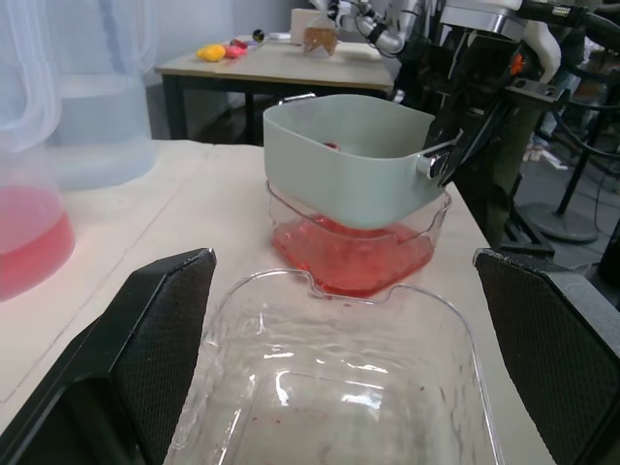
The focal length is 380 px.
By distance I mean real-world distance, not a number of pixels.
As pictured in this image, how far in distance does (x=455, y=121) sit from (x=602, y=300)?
0.782 feet

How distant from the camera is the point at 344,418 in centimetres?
24.8

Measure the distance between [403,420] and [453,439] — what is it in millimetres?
32

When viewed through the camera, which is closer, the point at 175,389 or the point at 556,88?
the point at 175,389

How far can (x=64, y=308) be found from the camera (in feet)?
1.068

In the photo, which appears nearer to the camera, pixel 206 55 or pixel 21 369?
pixel 21 369

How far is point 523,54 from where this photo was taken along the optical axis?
0.797 ft

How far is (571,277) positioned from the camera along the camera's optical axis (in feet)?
0.233

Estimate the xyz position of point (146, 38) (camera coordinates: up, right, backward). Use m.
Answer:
(0.293, -0.244, -0.565)

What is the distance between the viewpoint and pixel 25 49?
270 millimetres

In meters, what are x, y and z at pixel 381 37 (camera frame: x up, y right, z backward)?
(0.629, 0.228, -1.212)

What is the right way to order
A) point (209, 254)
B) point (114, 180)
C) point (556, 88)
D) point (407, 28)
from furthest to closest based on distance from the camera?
point (407, 28) → point (114, 180) → point (556, 88) → point (209, 254)

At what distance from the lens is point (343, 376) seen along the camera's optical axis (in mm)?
275

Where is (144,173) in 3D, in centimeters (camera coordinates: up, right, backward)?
(8.8, -24.3, -55.9)

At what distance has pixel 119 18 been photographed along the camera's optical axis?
0.474m

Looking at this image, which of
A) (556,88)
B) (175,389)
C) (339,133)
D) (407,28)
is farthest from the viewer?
(407,28)

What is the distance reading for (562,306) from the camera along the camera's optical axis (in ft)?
0.219

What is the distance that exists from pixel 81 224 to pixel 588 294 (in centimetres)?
48.6

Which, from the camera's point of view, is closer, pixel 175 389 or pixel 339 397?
pixel 175 389

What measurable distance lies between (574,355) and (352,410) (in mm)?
214

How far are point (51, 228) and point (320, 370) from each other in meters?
0.288

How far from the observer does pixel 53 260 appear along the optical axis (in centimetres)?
36.3
